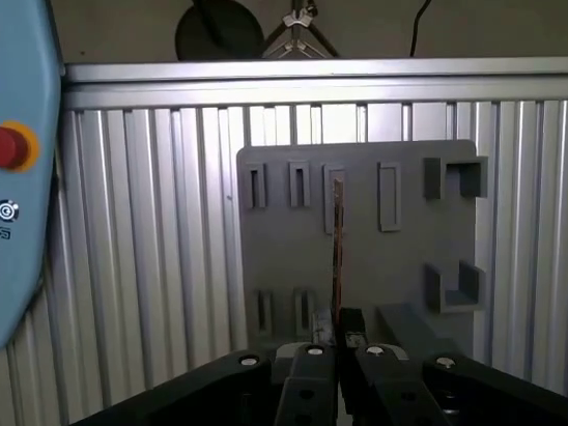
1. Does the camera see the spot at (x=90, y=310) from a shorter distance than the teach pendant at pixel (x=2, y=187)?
no
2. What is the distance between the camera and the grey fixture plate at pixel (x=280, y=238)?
about 35.4 centimeters
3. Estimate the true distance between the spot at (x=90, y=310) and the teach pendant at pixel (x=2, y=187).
about 12.5 centimeters
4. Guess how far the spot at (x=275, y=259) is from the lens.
about 35.7 centimeters
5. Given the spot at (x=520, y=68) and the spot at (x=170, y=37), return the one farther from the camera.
the spot at (x=170, y=37)
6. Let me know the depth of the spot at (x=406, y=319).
about 32.9 centimeters
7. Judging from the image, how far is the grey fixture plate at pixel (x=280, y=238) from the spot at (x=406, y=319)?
about 12.4 centimeters
